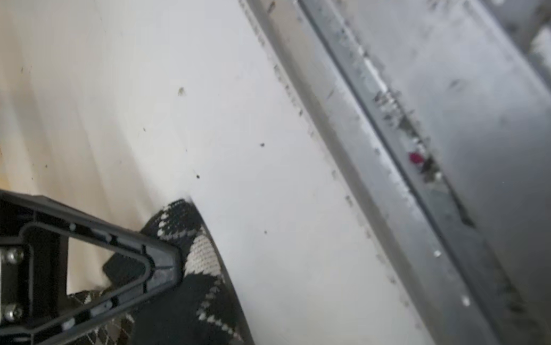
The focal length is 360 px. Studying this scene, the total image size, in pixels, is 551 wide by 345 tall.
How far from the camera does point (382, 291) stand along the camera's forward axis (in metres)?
0.099

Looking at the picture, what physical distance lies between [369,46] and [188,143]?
9.0 centimetres

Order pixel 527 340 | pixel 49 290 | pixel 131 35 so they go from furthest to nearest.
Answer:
pixel 131 35 → pixel 49 290 → pixel 527 340

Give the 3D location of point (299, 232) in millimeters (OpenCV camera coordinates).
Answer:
(7, 18, 117)

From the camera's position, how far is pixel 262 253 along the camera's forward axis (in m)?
0.131

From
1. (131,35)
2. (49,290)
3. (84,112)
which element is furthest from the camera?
(84,112)

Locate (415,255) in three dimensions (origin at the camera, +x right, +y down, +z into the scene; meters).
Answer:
(0.032, 0.019, 0.090)

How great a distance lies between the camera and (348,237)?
10.5cm

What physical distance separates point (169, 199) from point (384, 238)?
4.45 inches

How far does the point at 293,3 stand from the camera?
10.6 cm

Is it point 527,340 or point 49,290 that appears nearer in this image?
point 527,340

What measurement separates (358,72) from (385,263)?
46mm

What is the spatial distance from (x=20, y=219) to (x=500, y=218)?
158mm

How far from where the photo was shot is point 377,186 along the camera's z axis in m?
0.094

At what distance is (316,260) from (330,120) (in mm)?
41

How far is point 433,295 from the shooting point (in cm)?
8.8

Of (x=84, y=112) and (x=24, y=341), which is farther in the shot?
(x=84, y=112)

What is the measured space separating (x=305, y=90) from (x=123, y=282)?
0.105m

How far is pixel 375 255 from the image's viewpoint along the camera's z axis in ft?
0.327

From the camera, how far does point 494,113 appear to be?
76mm

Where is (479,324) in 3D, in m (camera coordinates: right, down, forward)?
(0.043, 0.031, 0.083)

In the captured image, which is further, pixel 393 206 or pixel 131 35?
pixel 131 35

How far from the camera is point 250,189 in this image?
0.131 meters
